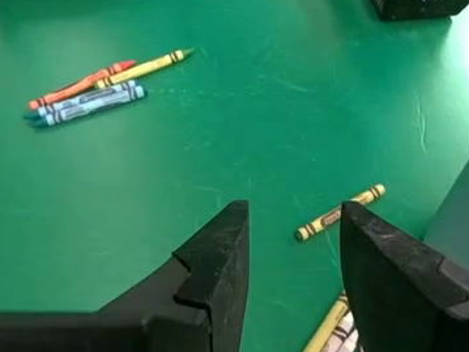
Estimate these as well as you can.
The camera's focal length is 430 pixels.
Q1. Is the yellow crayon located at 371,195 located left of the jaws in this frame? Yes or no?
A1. No

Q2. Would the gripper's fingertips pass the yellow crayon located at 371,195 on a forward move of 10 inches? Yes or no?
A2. Yes

